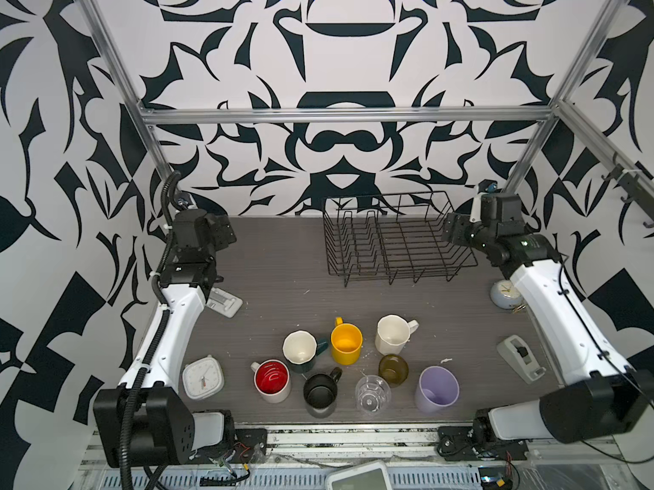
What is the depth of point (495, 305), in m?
0.990
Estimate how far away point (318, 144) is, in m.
1.053
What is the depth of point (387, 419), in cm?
79.4
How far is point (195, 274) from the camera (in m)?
0.559
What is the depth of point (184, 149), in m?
1.053
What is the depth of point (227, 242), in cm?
74.3
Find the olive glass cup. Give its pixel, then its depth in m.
(394, 369), 0.859 m
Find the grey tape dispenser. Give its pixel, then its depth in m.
(513, 348), 0.864 m
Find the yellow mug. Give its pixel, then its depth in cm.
(346, 340), 90.2 cm
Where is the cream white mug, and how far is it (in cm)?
(393, 331), 88.8 cm
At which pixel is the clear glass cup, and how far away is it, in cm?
(373, 392), 83.0 cm
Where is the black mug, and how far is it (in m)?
(320, 390), 0.827 m
